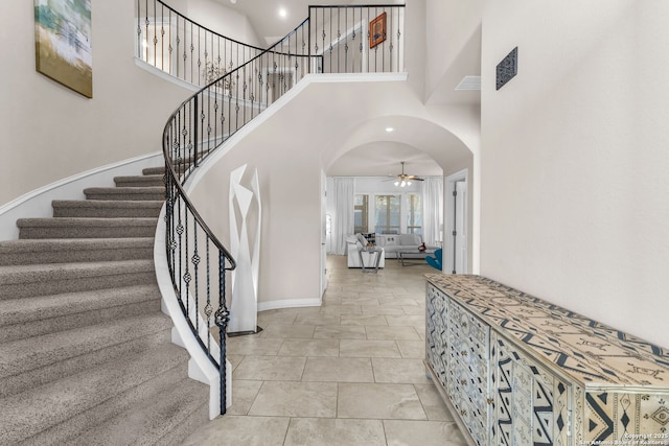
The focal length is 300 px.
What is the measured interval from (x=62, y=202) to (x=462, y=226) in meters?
6.25

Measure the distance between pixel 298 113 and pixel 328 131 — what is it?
515mm

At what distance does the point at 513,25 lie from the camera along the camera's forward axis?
1951 millimetres

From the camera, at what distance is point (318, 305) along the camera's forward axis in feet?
15.0

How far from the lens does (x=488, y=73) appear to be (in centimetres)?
230

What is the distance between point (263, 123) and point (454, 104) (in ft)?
9.17

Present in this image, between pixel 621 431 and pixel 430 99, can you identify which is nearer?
pixel 621 431

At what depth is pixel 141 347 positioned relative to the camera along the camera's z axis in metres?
2.04

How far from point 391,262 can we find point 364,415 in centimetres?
762

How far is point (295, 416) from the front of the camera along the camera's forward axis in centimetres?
202

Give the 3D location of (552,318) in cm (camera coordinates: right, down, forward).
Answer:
(100, 44, 135)

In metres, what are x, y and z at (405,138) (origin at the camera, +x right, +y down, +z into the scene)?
(1.29, -1.55, 5.41)

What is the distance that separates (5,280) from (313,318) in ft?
9.66

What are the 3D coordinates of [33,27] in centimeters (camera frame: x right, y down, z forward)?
(-298, -194, 293)

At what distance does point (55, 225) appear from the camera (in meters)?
2.68

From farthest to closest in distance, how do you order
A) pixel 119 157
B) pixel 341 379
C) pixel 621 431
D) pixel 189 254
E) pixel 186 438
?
pixel 119 157
pixel 189 254
pixel 341 379
pixel 186 438
pixel 621 431

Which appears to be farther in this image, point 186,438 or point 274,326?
point 274,326

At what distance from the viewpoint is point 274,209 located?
175 inches

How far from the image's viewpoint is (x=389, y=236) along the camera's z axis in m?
10.2

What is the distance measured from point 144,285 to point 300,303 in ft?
8.08

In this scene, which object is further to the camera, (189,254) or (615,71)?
(189,254)

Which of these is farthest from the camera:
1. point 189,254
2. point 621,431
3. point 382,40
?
point 382,40

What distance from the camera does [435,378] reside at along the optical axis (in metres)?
2.24
